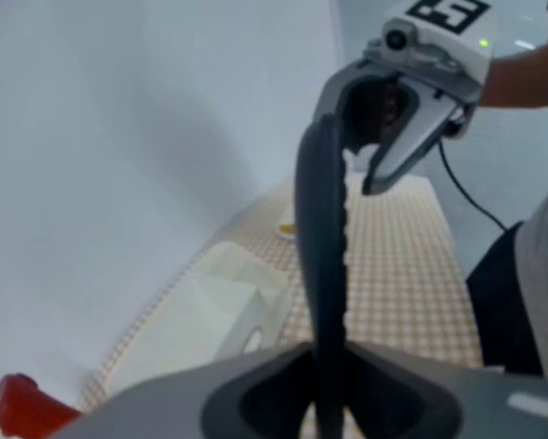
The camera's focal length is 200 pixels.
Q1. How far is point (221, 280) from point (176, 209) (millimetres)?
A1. 322 mm.

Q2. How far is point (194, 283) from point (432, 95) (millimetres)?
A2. 324 mm.

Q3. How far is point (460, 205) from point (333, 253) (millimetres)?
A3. 906 mm.

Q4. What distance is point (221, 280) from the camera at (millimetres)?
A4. 236 mm.

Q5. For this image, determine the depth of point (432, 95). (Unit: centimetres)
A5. 10.2 cm.

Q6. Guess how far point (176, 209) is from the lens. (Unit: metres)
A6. 0.486 m.

